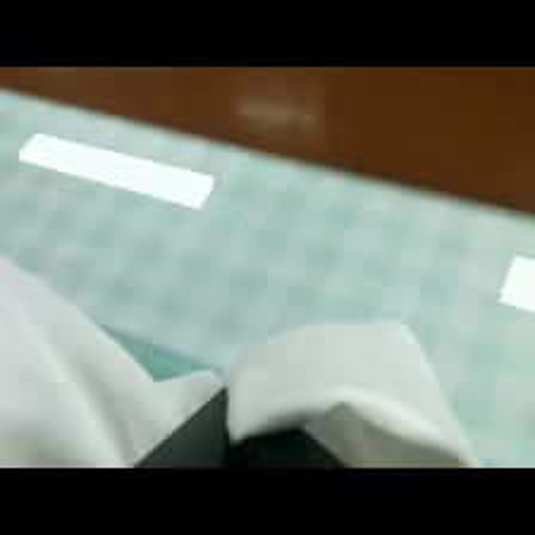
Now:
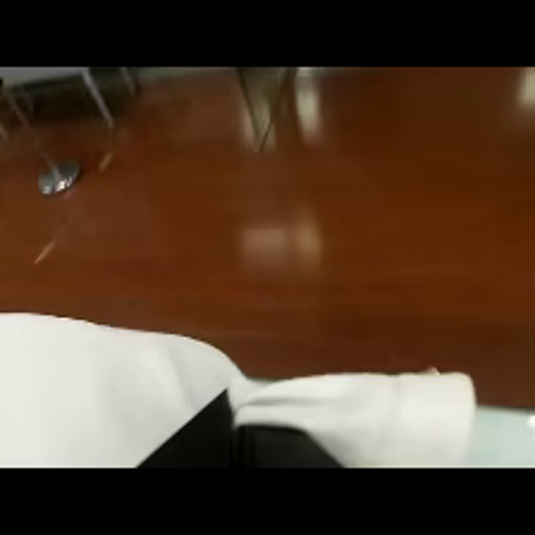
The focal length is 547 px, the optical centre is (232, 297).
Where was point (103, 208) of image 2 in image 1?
out of view
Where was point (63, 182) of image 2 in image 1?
out of view
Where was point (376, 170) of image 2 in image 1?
out of view
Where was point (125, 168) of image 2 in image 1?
out of view
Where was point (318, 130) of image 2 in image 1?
out of view
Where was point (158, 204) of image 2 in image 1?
out of view
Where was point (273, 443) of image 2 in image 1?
on the gripper
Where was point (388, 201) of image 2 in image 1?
out of view
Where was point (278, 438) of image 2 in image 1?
on the gripper
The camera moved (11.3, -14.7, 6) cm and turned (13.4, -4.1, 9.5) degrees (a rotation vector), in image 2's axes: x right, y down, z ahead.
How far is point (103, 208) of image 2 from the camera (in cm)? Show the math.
Same point in image 1: out of view, so can't triangulate
Estimated depth ≈ 118.7 cm
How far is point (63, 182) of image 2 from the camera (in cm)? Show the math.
Same point in image 1: out of view, so can't triangulate
Estimated depth ≈ 129.7 cm
